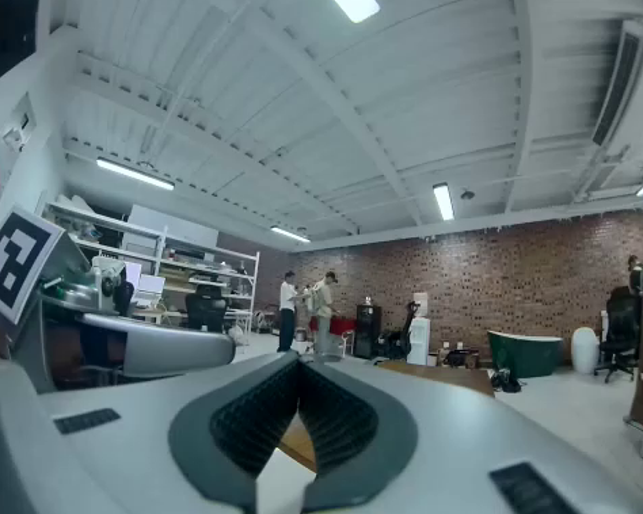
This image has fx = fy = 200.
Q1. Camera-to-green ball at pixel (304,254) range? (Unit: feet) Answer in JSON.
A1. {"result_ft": null}

